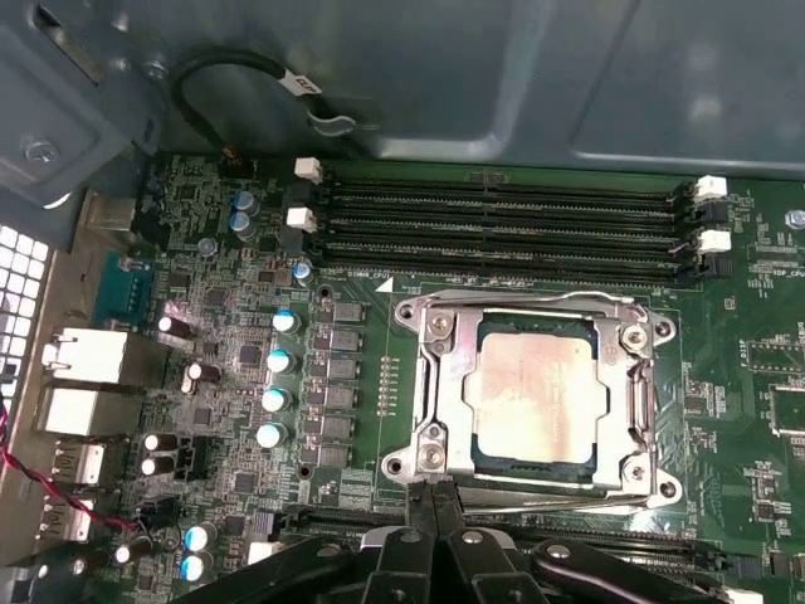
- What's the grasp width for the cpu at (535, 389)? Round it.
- Roughly 5 cm.
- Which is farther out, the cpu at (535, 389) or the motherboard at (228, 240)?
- The motherboard sits farther back.
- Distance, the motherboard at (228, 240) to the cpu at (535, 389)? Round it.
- Estimated: 13 cm.
